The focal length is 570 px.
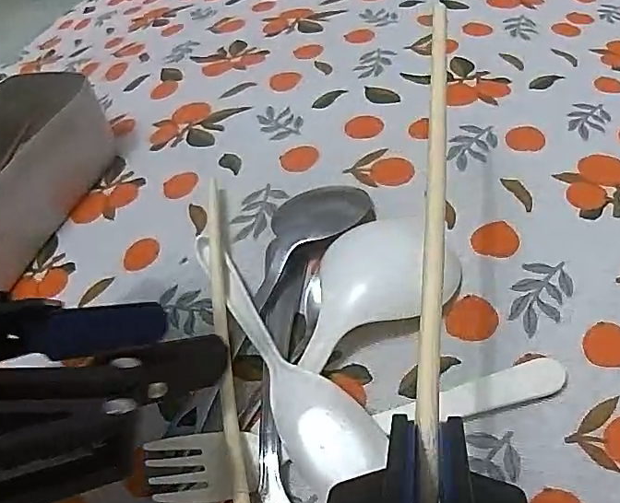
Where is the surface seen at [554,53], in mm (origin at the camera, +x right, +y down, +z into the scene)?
(151, -132, 328)

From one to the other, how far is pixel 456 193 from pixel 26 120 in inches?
12.38

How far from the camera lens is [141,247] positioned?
28.3 centimetres

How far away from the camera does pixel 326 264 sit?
0.740ft

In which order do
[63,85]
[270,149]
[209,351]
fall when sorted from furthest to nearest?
[63,85], [270,149], [209,351]

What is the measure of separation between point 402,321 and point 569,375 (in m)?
0.068

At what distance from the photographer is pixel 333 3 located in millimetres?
431

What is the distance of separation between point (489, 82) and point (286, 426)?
23.6 cm

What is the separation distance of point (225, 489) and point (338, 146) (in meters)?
0.186

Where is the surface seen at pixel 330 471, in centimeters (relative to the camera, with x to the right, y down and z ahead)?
(0.5, 6.9, 16.9)

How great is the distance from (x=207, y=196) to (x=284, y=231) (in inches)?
2.46

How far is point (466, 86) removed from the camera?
1.042 ft

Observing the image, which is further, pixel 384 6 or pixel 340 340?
pixel 384 6

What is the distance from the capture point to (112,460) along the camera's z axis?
4.83 inches

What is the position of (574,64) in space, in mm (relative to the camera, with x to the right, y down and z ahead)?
(160, -121, 316)

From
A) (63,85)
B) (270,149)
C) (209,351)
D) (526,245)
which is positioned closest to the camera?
(209,351)

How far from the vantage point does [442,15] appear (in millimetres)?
239

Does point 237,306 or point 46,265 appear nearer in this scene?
point 237,306

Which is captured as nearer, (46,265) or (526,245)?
(526,245)

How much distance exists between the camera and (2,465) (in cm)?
10.3

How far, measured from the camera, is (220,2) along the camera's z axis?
48.5 centimetres

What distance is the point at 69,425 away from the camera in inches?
4.60

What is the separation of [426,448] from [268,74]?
0.302m
